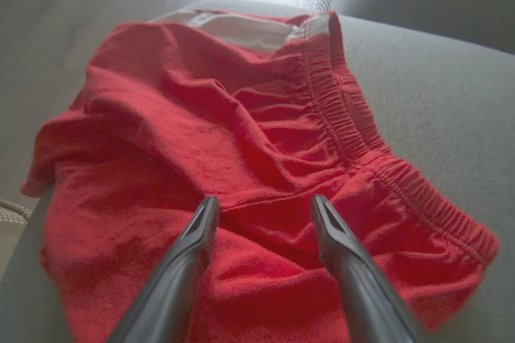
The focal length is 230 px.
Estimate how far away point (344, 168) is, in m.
0.123
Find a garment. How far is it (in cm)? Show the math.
Pixel: (219, 111)
Edges: (28, 177), (423, 177)
Span in the image = 423 − 28 = 395 px
Real span ≈ 21.9 cm
Distance from the camera = focal length × real span / span in the image = 230 × 21.9 / 395 = 12.8 cm
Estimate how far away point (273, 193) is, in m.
0.116
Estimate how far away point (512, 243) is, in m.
0.116
